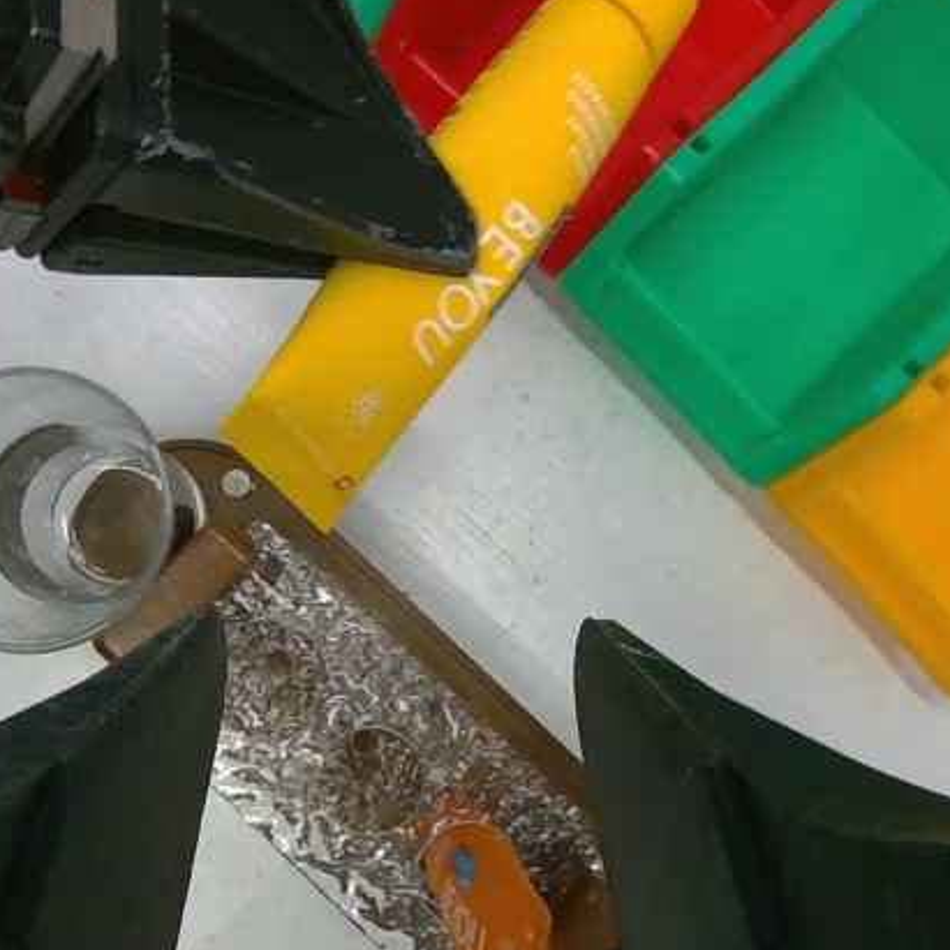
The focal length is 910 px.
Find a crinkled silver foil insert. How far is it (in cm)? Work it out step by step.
Location: (343, 745)
Endpoints: (289, 858), (447, 689)
Span in pixels = √((447 - 289)² + (858 - 689)²) = 231 px
True span ≈ 7.6 cm
Depth = focal length · true span / span in pixels = 910 · 7.6 / 231 = 29.9 cm
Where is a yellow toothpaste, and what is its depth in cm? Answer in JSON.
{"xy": [523, 144], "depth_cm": 18.6}
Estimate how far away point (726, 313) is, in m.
0.41
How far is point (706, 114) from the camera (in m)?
0.33
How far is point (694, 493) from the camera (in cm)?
40.4
